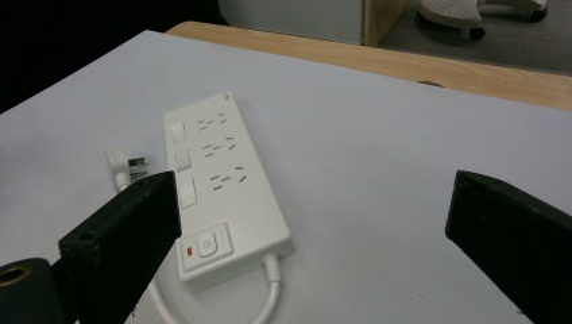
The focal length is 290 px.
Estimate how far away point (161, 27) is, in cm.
86.0
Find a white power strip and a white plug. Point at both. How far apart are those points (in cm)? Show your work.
White power strip: pixel (235, 227), depth ~ 22.6 cm
White plug: pixel (126, 169), depth ~ 28.8 cm
Offset across the image ~ 12.6 cm
Depth offset = 28.8 - 22.6 = 6.2 cm
Distance = sqrt(offset across the image**2 + depth offset**2) = sqrt(12.6**2 + 6.2**2) = 14.0 cm
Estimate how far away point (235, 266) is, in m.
0.213
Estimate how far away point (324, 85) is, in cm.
37.2
